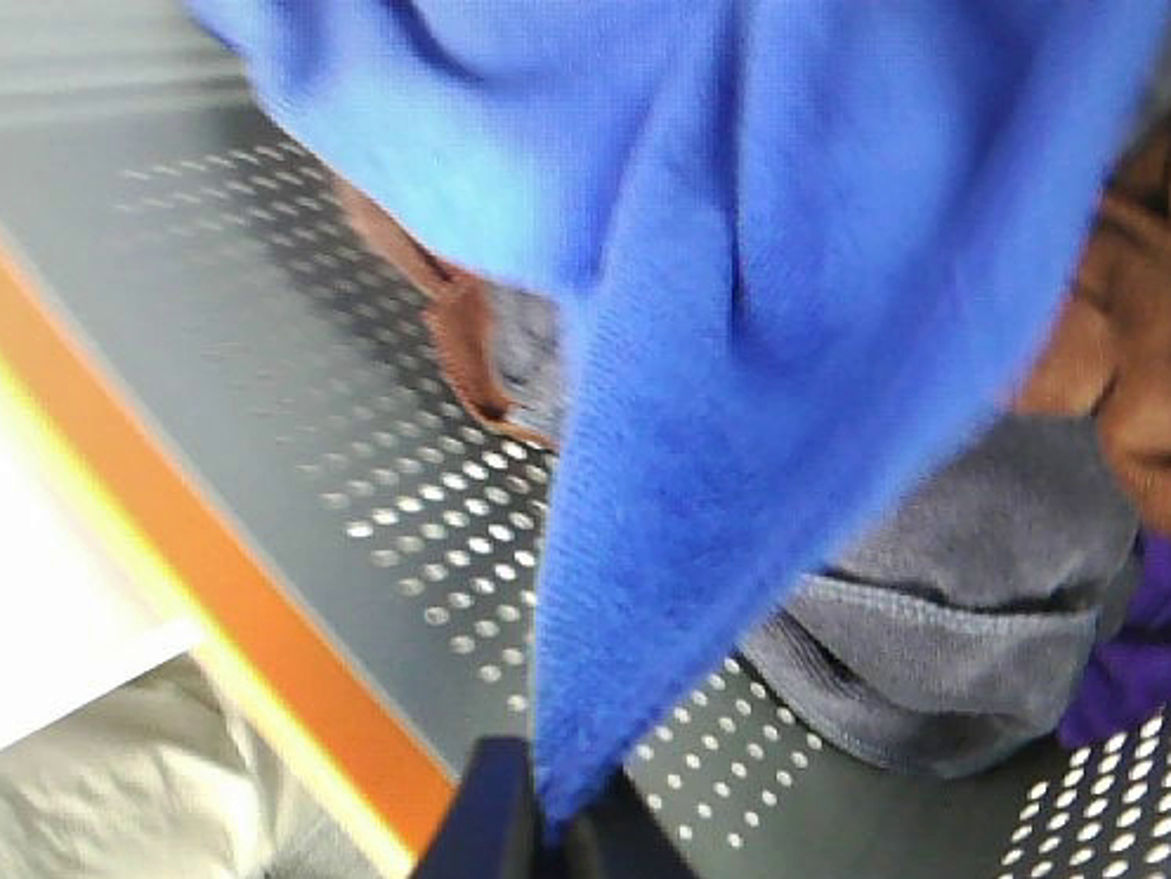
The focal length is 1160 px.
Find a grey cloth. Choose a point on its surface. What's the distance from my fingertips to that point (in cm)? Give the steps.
Where the fingertips would meet: at (535, 821), depth ≈ 12.1 cm
Grey cloth: at (936, 648), depth ≈ 29.7 cm
Ahead = object depth − fingertip depth = 29.7 − 12.1 = 17.6 cm
Right of the fingertips ≈ 10.2 cm
Down from the fingertips ≈ 0.2 cm
Straight-line distance = √(ahead² + right² + down²) = √(17.6² + 10.2² + 0.2²) = 20.3 cm
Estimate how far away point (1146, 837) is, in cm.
26.0
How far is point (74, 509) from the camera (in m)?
0.283
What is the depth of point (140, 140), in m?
0.345
